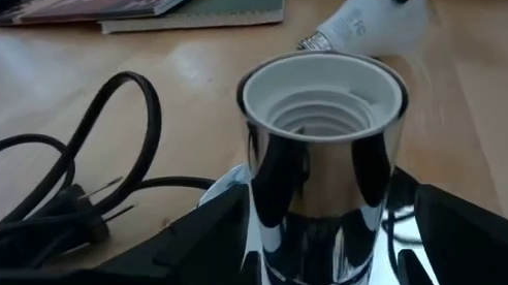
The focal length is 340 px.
In gripper coordinates, the offset from the fingertips to the socket at (x=322, y=175) is 0.2 inches to the left, 0.8 inches up and 1.0 inches back.
